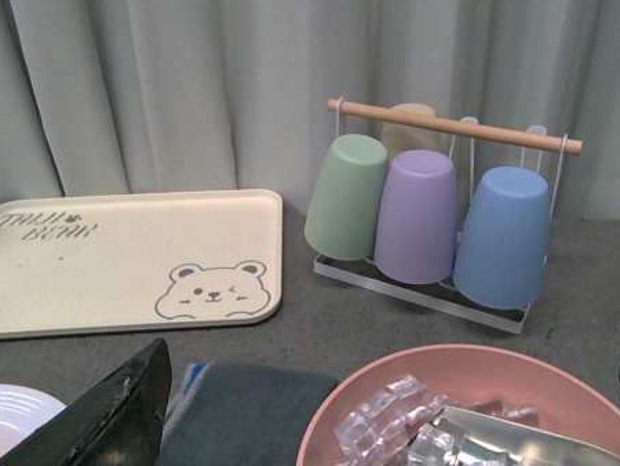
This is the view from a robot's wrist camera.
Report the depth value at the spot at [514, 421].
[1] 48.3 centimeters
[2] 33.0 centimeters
[2] 33.0 centimeters

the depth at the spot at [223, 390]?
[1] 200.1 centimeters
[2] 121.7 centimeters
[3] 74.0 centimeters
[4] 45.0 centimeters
[4] 45.0 centimeters

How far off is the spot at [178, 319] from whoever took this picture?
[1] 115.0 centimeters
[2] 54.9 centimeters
[2] 54.9 centimeters

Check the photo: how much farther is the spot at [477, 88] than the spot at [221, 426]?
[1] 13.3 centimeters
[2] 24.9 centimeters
[2] 24.9 centimeters

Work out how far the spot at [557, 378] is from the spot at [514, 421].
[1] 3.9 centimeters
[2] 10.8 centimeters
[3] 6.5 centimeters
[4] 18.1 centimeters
[1] 3.9 centimeters

